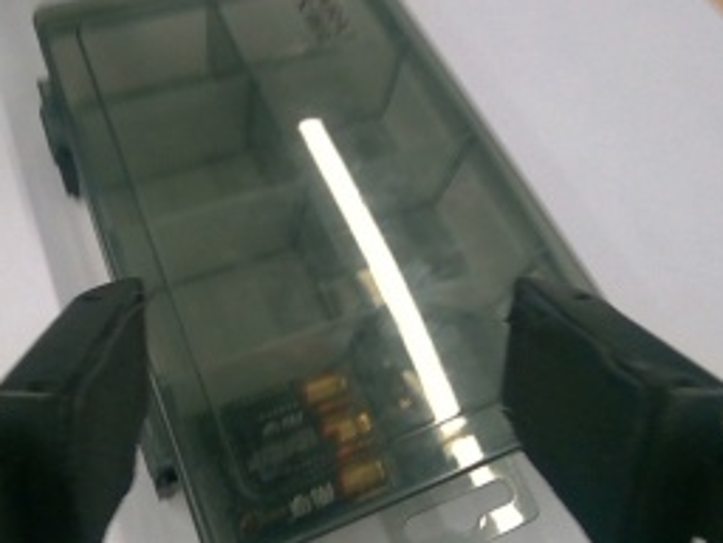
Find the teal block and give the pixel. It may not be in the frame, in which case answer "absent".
absent
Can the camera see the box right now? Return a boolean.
True
